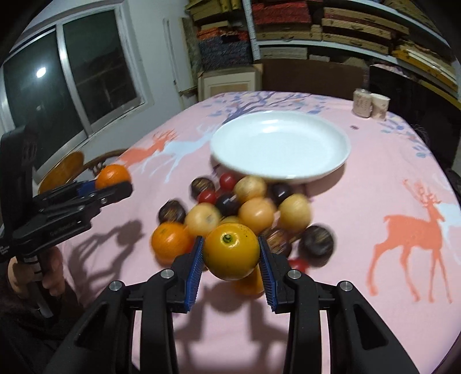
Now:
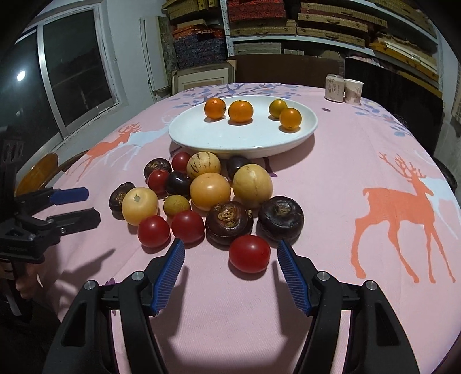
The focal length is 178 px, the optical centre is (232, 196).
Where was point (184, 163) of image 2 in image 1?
[231, 185]
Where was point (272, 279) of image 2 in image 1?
hidden
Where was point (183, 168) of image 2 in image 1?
[230, 189]
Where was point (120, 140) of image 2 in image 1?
[156, 148]
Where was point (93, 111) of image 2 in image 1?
[118, 110]
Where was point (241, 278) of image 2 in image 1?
hidden
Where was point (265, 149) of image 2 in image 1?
[304, 177]
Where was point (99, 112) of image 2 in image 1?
[125, 111]
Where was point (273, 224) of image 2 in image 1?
[311, 251]
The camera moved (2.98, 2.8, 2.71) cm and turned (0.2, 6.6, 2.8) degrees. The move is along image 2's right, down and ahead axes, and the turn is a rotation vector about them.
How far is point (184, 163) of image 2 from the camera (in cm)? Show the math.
In image 1: (231, 185)
Lens distortion: small
Corrected for the turn = (231, 185) rotated by (-0.2, -6.6, -2.8) degrees = (210, 186)
Parallax in x = 210 - 184 = 26 px
Pixels from centre = 210 - 232 = -22 px
Depth = (focal length * move right - pixels from centre * move ahead) / parallax = (178 * 2.98 - (-22) * 2.71) / 26 = (530.44 - (-59.62)) / 26 = 590.06 / 26 = 22.7 cm
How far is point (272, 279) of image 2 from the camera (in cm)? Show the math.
In image 1: hidden, so can't triangulate
Depth ~ 12.4 cm
